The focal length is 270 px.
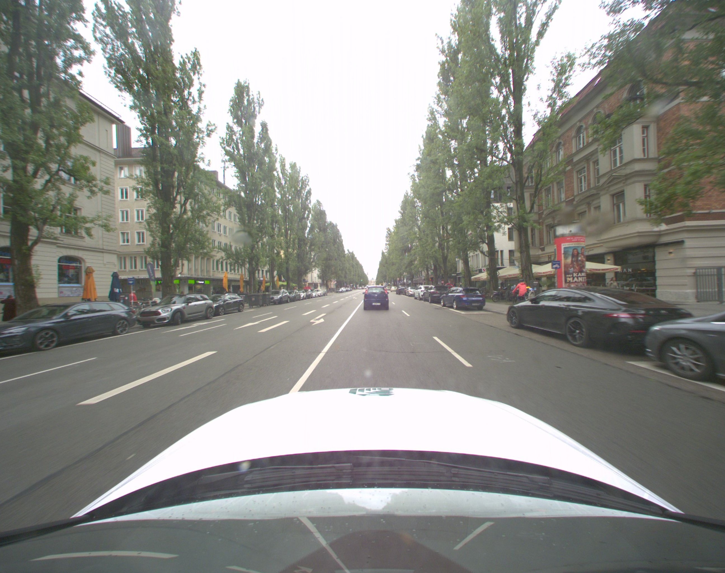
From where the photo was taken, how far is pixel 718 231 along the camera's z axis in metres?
15.1

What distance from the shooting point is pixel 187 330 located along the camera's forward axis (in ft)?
38.3

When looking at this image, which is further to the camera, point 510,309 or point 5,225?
point 5,225

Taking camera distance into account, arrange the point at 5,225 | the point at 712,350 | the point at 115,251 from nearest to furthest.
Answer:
the point at 712,350, the point at 5,225, the point at 115,251

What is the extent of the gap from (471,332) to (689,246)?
16.4 m

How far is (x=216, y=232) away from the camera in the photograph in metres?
41.0

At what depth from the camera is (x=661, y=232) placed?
16221 millimetres

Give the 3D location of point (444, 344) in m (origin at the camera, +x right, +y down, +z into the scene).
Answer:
(1.99, 1.52, 7.02)

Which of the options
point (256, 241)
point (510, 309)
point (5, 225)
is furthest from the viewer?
point (256, 241)

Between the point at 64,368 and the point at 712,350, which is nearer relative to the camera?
the point at 712,350

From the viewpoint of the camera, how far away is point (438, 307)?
62.7 ft

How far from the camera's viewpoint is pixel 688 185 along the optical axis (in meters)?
6.64

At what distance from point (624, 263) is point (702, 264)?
4522 mm

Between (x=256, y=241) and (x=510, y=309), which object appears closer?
(x=510, y=309)

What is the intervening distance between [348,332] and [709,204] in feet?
70.3

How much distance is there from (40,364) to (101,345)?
2468mm

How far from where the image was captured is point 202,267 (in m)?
37.4

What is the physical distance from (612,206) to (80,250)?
39.8 metres

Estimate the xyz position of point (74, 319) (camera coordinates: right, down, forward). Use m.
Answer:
(-10.07, 1.17, 9.32)

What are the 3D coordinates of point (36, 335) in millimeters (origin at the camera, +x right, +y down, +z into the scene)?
(-9927, 1487, 8143)

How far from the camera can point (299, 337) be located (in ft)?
27.3

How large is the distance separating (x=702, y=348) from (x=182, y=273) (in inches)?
1593

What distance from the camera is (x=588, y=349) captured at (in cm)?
627
